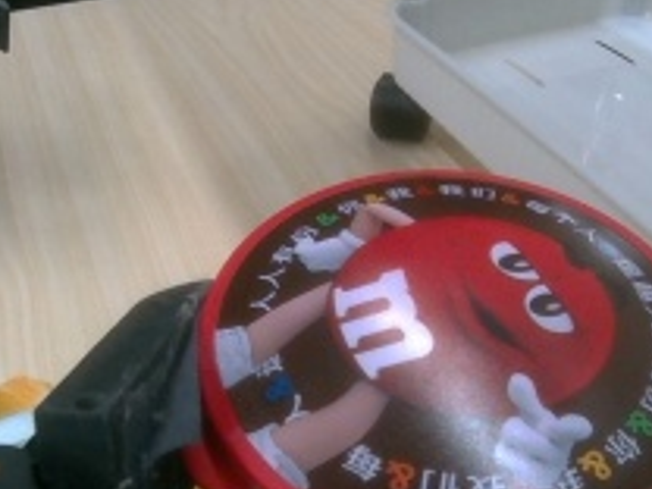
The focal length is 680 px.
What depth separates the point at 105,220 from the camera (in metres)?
0.342

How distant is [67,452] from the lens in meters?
0.066

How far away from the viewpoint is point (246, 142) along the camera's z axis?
1.283ft

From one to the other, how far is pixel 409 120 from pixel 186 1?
246 mm

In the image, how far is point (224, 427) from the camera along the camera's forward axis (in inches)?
2.90

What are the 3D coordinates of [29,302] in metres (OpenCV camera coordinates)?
(-0.127, 0.025, 0.303)

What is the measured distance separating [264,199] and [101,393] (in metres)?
0.286

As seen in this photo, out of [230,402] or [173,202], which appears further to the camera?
[173,202]

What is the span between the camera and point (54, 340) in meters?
0.287

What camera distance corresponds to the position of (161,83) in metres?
0.441

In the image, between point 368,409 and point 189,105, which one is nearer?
point 368,409

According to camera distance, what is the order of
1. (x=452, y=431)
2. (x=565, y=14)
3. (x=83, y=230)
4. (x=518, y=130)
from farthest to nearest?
(x=565, y=14)
(x=83, y=230)
(x=518, y=130)
(x=452, y=431)

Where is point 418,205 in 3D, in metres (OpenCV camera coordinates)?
(0.014, -0.006, 0.098)

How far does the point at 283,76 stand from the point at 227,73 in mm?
36

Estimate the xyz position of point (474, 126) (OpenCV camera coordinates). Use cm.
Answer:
(6.6, -5.2, 29.9)

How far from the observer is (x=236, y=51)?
471 mm

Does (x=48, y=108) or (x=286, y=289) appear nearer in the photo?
(x=286, y=289)

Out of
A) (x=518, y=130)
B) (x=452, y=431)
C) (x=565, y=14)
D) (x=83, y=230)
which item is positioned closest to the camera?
(x=452, y=431)

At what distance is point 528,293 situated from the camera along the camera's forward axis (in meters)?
0.085

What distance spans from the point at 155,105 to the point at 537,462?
39.0cm

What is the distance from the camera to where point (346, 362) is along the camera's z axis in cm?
7.8

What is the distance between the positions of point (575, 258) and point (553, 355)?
0.056 ft

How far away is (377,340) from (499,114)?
0.217 metres
